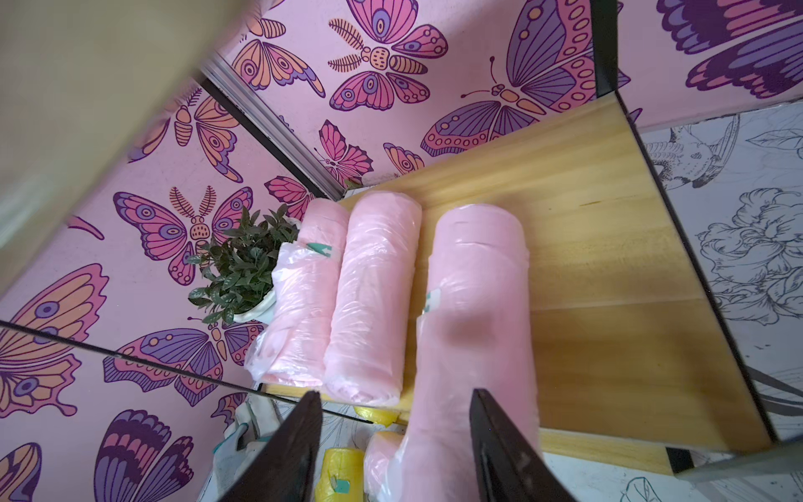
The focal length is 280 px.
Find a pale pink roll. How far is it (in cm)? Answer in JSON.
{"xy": [364, 359], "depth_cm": 14.4}
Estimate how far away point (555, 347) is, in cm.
13.8
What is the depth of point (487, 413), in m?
0.081
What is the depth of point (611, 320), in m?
0.131
